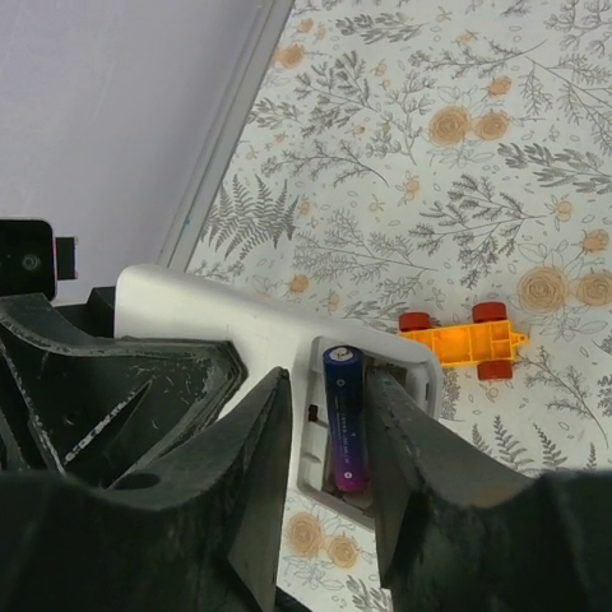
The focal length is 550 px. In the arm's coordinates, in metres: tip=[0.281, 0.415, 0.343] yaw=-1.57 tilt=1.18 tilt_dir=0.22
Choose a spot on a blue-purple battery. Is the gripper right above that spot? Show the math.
Blue-purple battery: pixel (342, 357)
Where the gripper would land: (530, 427)
Gap right in the picture ≈ 0.008 m, ignoring height (the point only appears left of the landing spot because of the viewpoint)
Gap up in the picture ≈ 0.005 m
Picture right, in the arm's axes = (cos(yaw), sin(yaw)) = (cos(-1.57), sin(-1.57)) = (0.001, -1.000)
Picture up, in the arm's axes = (-sin(yaw), cos(yaw)) = (1.000, 0.001)
Move = gap right × picture right + gap up × picture up = 0.008 × (0.001, -1.000) + 0.005 × (1.000, 0.001) = (0.005, -0.008) m
Target = tip + move = (0.281, 0.415) + (0.005, -0.008) = (0.286, 0.407) m
Distance to move = √(0.005² + (-0.008)²) = 0.009 m
Lined up (within 0.02 m)? 0.009 < 0.02, so yes
